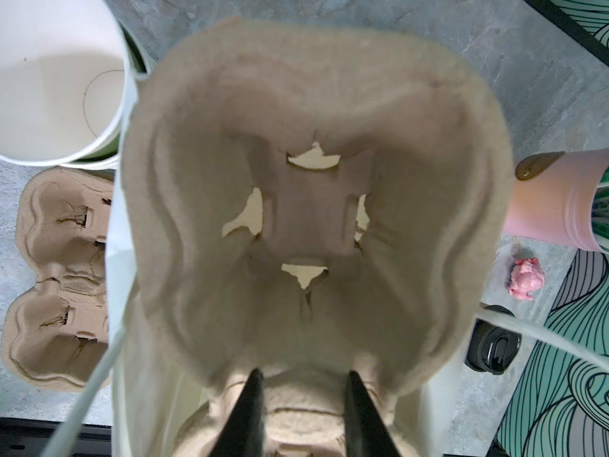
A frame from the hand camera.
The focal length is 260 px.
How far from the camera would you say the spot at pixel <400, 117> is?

It's about 67 mm away.

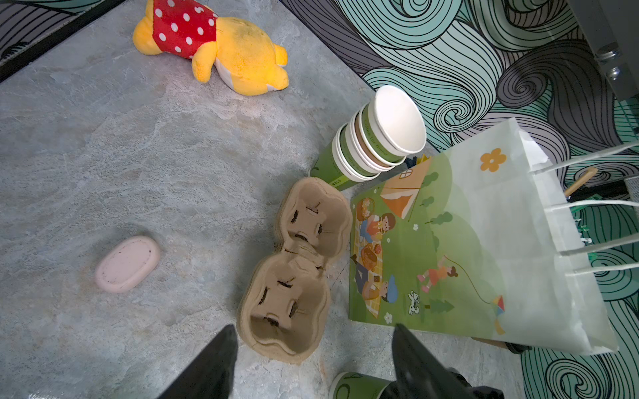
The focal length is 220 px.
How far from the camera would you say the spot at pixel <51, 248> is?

It's about 223 mm away.

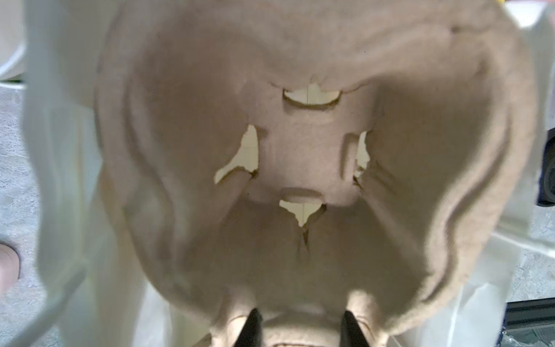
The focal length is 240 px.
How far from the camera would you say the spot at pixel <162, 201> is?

It's about 69 mm away.

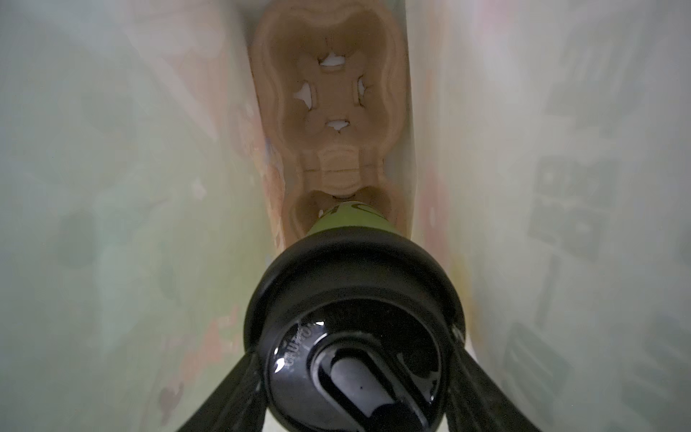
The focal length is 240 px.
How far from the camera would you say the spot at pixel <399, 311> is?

It's about 78 mm away.

